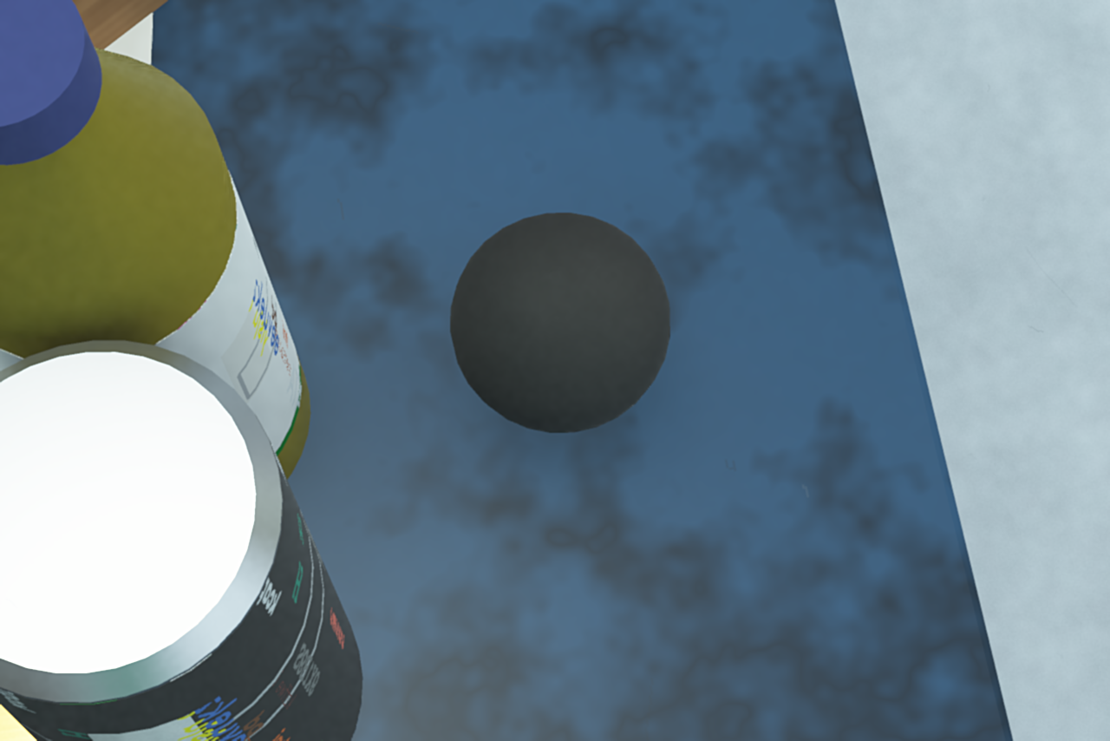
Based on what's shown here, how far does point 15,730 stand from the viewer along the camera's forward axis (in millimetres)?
524

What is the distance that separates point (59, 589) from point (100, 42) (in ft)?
0.70

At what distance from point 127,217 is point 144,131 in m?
0.01

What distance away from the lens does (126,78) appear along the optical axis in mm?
428

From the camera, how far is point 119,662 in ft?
1.33

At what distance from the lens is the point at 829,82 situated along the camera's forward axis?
57.8 cm

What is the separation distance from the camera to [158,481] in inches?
16.38

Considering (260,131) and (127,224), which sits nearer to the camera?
(127,224)

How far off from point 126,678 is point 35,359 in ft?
0.20

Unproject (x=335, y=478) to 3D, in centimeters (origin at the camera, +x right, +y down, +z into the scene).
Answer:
(-4.9, 2.4, 54.5)

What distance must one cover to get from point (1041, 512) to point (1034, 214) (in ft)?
0.56

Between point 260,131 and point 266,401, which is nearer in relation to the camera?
point 266,401

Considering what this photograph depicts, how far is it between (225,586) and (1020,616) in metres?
0.89

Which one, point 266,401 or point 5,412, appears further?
point 266,401

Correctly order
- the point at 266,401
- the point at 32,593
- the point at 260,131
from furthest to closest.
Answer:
the point at 260,131, the point at 266,401, the point at 32,593

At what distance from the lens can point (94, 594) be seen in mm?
409

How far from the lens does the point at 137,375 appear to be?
0.42 m

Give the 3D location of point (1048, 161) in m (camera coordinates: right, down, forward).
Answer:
(0.272, -0.115, 1.339)

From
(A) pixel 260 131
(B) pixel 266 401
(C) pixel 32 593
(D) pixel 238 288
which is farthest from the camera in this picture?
(A) pixel 260 131

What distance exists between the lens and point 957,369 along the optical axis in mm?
1295

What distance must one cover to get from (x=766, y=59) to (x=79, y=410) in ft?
0.73

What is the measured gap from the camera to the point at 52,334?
43.7cm

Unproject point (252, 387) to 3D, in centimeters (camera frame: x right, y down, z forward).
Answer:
(-6.2, 0.3, 49.7)
